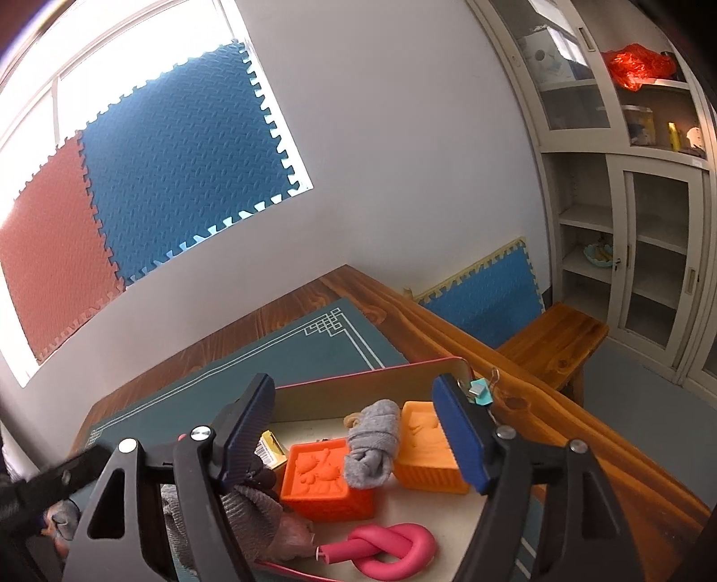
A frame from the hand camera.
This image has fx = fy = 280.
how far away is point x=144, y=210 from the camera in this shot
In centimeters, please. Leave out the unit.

53.4

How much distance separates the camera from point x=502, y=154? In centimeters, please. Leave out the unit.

79.2

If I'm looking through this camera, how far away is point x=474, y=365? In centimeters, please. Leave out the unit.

27.7

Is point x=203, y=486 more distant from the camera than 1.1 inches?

Yes

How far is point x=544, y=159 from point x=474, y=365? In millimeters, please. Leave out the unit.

1106

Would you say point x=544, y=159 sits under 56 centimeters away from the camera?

No

